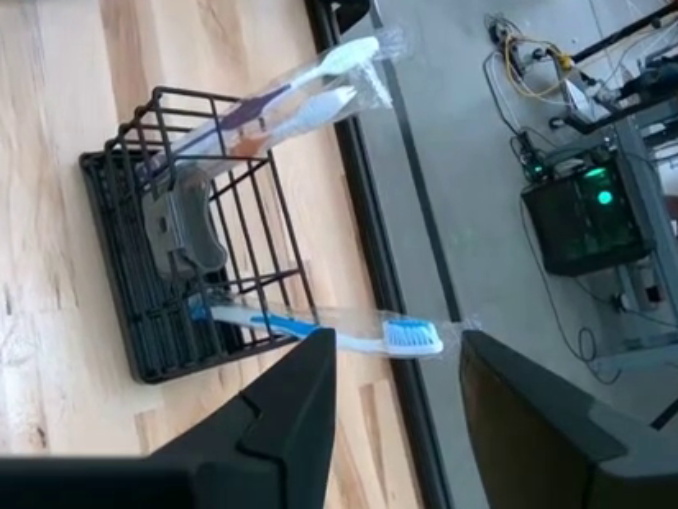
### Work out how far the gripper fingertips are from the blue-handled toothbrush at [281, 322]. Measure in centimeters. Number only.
21.3

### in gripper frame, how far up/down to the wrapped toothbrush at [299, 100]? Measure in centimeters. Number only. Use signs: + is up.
3.6

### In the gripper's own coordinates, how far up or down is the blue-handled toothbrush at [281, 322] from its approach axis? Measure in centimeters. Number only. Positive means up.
-8.9

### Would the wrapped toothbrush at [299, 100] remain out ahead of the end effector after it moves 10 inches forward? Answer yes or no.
no

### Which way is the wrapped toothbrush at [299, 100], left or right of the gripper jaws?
left

